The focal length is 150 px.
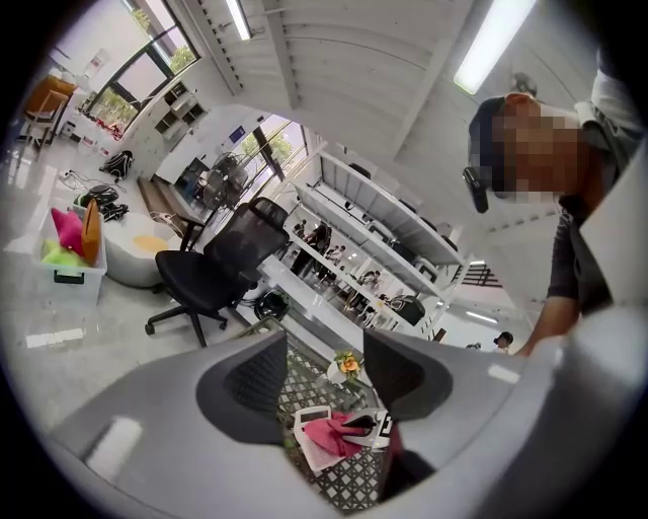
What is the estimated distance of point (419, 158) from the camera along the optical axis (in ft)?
5.545

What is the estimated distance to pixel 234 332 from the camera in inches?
45.62

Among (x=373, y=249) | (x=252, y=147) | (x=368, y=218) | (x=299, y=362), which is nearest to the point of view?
(x=299, y=362)

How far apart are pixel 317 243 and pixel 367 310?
270.6 cm

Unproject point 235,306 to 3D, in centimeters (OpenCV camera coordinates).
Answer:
(-61.0, 32.7, 89.9)

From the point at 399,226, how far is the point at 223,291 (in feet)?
5.878

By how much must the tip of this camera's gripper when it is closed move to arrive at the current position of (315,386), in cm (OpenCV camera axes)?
(-4.8, 40.0, 32.8)

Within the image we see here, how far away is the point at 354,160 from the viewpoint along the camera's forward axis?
560.5 centimetres

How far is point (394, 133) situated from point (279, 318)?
265.7 cm

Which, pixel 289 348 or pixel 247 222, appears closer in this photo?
pixel 289 348

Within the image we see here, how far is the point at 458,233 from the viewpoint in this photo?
5.848 feet

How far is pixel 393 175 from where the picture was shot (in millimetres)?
1973

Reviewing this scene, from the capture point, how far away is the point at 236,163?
3562mm

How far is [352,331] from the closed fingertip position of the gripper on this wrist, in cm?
158.0

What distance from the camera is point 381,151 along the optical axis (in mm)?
1890

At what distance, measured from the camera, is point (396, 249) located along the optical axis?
4.834 ft

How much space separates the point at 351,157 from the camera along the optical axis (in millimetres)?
5546

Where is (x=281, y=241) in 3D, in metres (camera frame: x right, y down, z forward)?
(-0.359, -0.128, 1.183)

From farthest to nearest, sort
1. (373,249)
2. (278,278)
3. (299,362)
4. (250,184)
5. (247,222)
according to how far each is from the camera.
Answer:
(250,184), (373,249), (278,278), (247,222), (299,362)

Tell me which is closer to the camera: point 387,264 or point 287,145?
point 387,264

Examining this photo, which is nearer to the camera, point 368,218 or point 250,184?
point 368,218

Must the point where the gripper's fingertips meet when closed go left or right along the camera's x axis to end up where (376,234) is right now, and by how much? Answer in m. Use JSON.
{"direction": "right", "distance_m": 0.499}

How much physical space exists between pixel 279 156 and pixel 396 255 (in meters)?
6.427

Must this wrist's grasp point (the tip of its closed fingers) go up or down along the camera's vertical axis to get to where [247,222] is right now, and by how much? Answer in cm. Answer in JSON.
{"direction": "up", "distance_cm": 33.9}

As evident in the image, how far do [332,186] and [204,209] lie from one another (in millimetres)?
2991

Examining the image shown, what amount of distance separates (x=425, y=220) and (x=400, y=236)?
383 mm

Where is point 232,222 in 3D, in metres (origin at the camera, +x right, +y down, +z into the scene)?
(-0.760, -0.284, 1.092)
